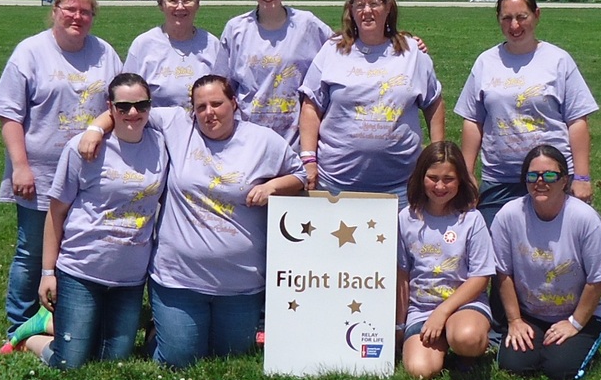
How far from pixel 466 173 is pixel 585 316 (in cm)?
94

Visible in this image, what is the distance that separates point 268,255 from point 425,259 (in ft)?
2.67

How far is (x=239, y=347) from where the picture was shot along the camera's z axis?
5168 millimetres

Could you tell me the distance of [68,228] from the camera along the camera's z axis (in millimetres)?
4914

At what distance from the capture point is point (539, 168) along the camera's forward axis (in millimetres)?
4712

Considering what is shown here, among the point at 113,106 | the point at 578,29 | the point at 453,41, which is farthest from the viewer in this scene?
the point at 578,29

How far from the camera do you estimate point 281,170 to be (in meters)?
5.05

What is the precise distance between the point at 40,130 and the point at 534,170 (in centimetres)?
257

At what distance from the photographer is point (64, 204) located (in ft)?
16.1

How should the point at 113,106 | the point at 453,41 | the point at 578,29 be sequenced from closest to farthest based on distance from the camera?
the point at 113,106 < the point at 453,41 < the point at 578,29

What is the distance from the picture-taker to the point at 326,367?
4.92 meters

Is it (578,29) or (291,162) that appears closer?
(291,162)

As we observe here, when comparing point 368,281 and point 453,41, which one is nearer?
point 368,281

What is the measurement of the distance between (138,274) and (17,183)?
812 millimetres

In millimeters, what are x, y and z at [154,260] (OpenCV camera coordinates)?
(-762, 368, 5015)

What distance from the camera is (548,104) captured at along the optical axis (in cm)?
505

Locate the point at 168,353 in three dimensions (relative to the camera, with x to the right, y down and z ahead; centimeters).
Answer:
(-69, 85, 500)

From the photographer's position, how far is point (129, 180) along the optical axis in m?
4.84

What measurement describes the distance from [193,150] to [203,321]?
2.96ft

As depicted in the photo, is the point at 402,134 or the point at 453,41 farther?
the point at 453,41

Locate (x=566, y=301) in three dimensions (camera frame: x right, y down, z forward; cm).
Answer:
(137, 57, 492)

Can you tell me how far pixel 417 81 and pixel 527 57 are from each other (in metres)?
0.60

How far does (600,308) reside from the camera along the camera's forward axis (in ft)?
16.4
